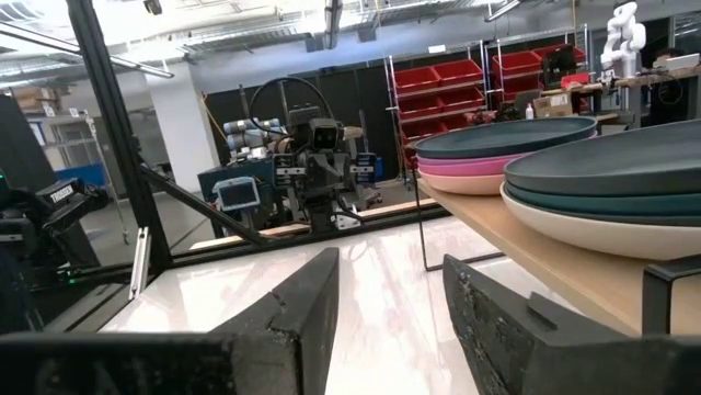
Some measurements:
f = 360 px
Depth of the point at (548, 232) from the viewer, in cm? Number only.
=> 21.4
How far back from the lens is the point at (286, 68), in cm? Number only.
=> 466.2
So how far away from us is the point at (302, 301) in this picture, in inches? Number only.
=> 2.8
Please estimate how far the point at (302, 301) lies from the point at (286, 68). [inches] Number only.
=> 196.3
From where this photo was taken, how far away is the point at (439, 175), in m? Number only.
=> 0.377
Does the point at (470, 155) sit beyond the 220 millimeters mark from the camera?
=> Yes.
